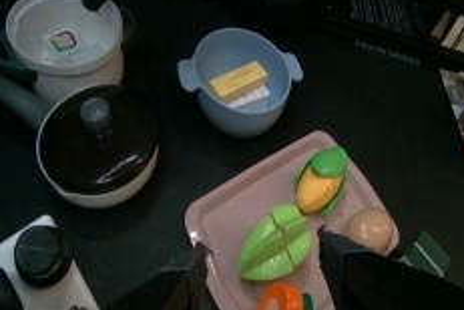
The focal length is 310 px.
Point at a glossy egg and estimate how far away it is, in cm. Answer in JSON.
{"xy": [372, 226], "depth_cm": 37.4}
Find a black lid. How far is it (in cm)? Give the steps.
Location: (99, 139)
Edge pixels: (41, 140), (155, 140)
Apparent size = 155 - 41 = 114 px
True size ≈ 12.0 cm
Depth = focal length × true size / apparent size = 310 × 12.0 / 114 = 32.6 cm
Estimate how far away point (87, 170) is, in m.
0.326
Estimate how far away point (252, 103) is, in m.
0.455
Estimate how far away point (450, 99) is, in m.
0.624
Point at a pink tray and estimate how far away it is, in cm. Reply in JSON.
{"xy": [223, 218], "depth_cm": 36.6}
